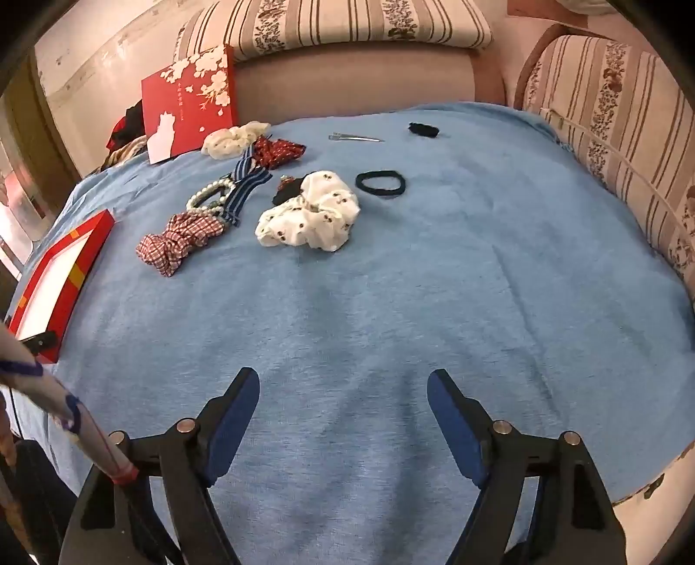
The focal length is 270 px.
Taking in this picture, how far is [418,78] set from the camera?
1.385 ft

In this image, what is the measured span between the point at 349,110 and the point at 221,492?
66.0cm

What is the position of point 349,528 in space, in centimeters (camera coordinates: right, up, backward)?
(0.3, -12.0, -10.3)

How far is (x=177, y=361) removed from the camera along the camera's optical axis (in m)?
0.17

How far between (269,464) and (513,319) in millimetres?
184

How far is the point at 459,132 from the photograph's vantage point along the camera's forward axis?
0.35 m

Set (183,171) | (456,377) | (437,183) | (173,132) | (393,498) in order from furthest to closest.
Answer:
(173,132)
(183,171)
(437,183)
(456,377)
(393,498)

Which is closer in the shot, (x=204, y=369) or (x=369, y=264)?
(x=204, y=369)

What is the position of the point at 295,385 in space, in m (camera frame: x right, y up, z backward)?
(-0.029, -0.051, -0.154)

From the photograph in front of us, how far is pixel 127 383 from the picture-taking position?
15.9 centimetres

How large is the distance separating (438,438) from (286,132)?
1.688 feet

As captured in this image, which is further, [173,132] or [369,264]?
[173,132]

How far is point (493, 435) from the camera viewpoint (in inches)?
2.58

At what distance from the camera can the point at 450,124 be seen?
0.38 metres

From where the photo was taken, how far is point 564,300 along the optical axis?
0.533ft

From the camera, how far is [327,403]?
0.479 feet

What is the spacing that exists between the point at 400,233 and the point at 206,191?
269 mm

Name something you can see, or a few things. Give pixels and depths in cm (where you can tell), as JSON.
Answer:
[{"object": "blue striped ribbon", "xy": [247, 183], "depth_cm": 26.8}, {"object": "metal clip", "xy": [356, 138], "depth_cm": 35.7}, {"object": "red scrunchie", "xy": [278, 150], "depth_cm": 30.2}, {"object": "white printed scrunchie", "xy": [311, 217], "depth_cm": 19.4}, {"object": "red box lid", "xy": [188, 101], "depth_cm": 37.8}, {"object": "striped cushion", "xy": [616, 144]}]
